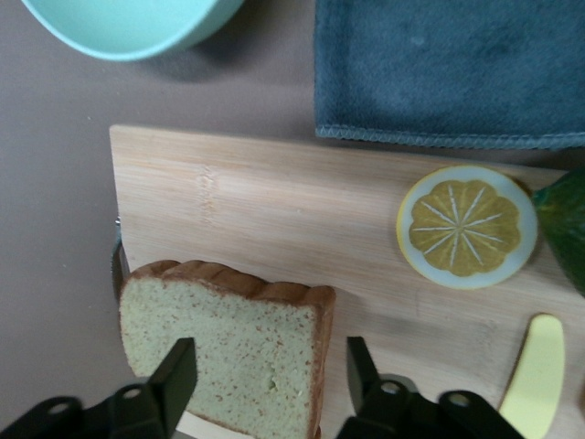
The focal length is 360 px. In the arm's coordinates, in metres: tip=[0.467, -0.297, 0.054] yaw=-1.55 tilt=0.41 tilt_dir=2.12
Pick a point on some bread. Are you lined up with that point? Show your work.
Bread: at (260, 333)
Going straight down, the gripper lands at: (293, 315)
Error right in the image ≈ -0.019 m
Error up in the image ≈ -0.017 m
Image right, in the arm's axes = (cos(yaw), sin(yaw)) = (cos(-1.55), sin(-1.55)) = (0.021, -1.000)
Image up, in the arm's axes = (-sin(yaw), cos(yaw)) = (1.000, 0.021)
Move = error right × image right + error up × image up = -0.019 × (0.021, -1.000) + (-0.017) × (1.000, 0.021) = (-0.017, 0.019) m
Target = tip + move = (0.467, -0.297) + (-0.017, 0.019) = (0.450, -0.278) m
Distance to move = √((-0.017)² + 0.019²) = 0.025 m
Lined up (within 0.02 m)? 0.025 ≥ 0.02, so no
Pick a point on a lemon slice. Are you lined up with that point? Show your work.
Lemon slice: at (468, 223)
Going straight down, the gripper lands at: (293, 315)
Error right in the image ≈ 0.080 m
Error up in the image ≈ 0.056 m
Image right, in the arm's axes = (cos(yaw), sin(yaw)) = (cos(-1.55), sin(-1.55)) = (0.021, -1.000)
Image up, in the arm's axes = (-sin(yaw), cos(yaw)) = (1.000, 0.021)
Move = error right × image right + error up × image up = 0.080 × (0.021, -1.000) + 0.056 × (1.000, 0.021) = (0.058, -0.079) m
Target = tip + move = (0.467, -0.297) + (0.058, -0.079) = (0.525, -0.376) m
Distance to move = √(0.058² + (-0.079)²) = 0.098 m
Lined up (within 0.02 m)? 0.098 ≥ 0.02, so no
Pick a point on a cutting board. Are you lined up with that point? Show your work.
Cutting board: at (275, 209)
Going straight down, the gripper lands at: (293, 315)
Error right in the image ≈ -0.016 m
Error up in the image ≈ 0.053 m
Image right, in the arm's axes = (cos(yaw), sin(yaw)) = (cos(-1.55), sin(-1.55)) = (0.021, -1.000)
Image up, in the arm's axes = (-sin(yaw), cos(yaw)) = (1.000, 0.021)
Move = error right × image right + error up × image up = -0.016 × (0.021, -1.000) + 0.053 × (1.000, 0.021) = (0.053, 0.017) m
Target = tip + move = (0.467, -0.297) + (0.053, 0.017) = (0.520, -0.280) m
Distance to move = √(0.053² + 0.017²) = 0.056 m
Lined up (within 0.02 m)? 0.056 ≥ 0.02, so no
